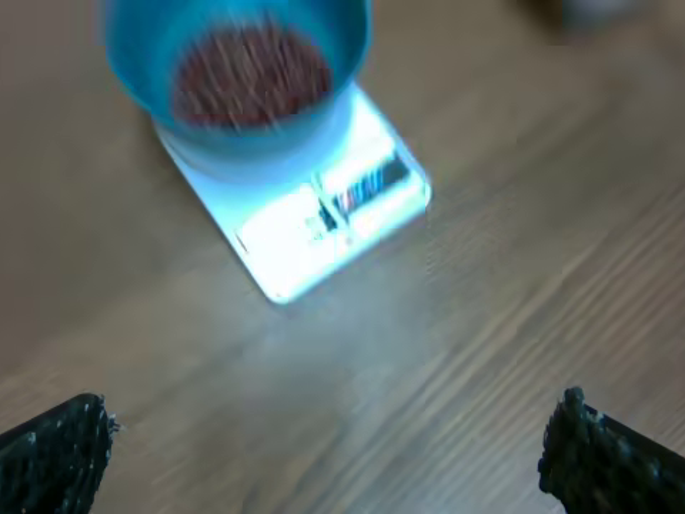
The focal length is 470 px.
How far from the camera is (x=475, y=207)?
37.6cm

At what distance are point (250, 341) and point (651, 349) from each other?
307mm

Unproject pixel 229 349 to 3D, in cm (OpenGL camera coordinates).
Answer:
(-8.3, -6.7, -33.7)

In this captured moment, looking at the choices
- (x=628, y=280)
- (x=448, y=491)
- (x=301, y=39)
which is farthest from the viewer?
(x=628, y=280)

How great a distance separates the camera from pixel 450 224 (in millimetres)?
371

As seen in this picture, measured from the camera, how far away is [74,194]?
35.6 centimetres

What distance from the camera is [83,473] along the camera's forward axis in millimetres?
86

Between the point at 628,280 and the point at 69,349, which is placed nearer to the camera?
the point at 69,349

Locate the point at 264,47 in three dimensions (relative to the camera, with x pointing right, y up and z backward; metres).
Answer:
(-0.057, 0.153, -0.338)

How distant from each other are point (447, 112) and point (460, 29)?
0.282 feet

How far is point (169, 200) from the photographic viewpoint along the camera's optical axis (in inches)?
14.16

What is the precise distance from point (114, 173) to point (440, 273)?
10.52 inches

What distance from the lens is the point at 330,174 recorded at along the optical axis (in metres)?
0.351

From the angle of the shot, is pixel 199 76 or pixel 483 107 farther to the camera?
pixel 483 107

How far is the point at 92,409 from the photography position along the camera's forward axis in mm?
90

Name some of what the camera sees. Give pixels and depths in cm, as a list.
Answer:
- scale [327, 214]: 34.6 cm
- beans [251, 74]: 32.6 cm

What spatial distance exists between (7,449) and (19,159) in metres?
0.372

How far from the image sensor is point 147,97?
301 millimetres
